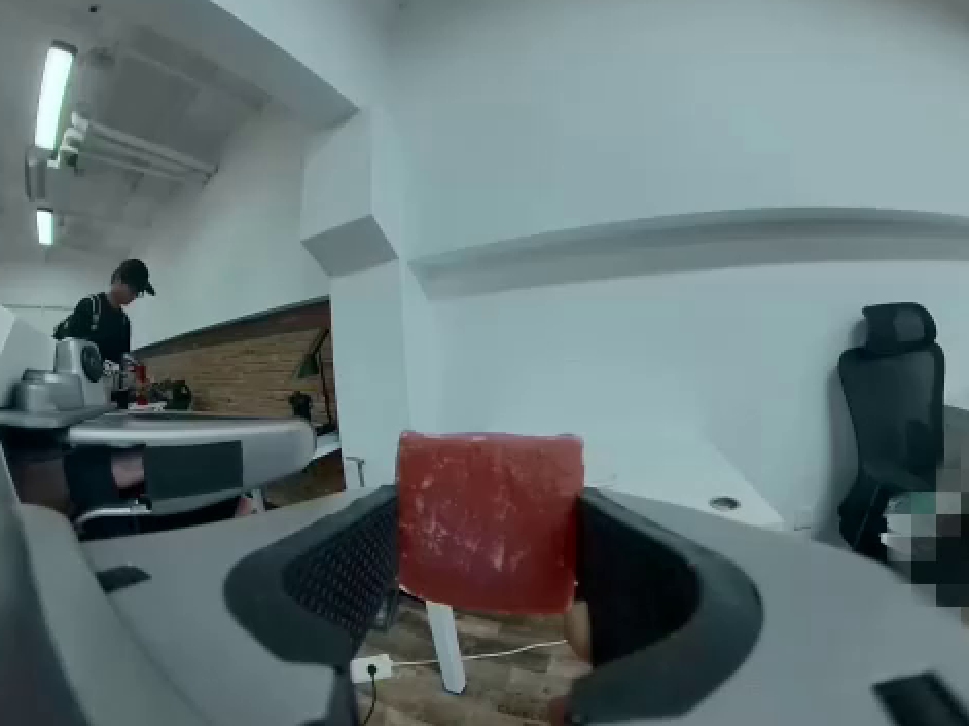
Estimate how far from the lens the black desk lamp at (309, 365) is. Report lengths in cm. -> Depth: 134.2 centimeters.
